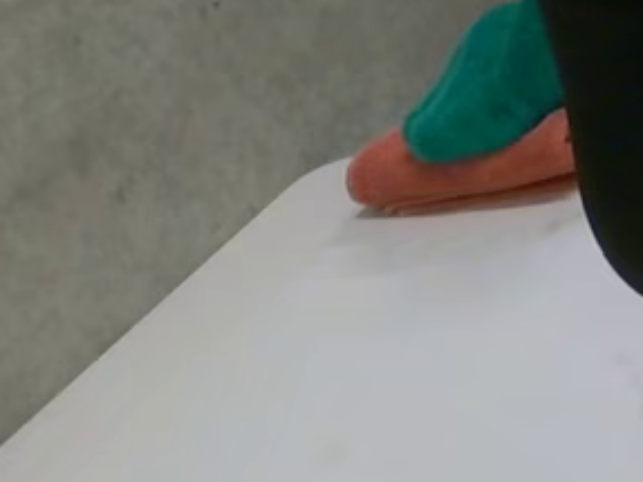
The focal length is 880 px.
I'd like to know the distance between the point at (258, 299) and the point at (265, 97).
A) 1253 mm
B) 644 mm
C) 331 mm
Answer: C) 331 mm
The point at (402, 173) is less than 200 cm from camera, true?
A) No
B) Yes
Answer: B) Yes
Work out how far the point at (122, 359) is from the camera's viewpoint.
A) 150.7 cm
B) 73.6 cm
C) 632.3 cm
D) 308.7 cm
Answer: B) 73.6 cm
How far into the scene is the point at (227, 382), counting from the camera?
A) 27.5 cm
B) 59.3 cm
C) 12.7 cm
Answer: B) 59.3 cm
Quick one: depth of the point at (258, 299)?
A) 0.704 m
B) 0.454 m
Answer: A) 0.704 m
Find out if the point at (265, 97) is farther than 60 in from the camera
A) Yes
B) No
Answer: B) No
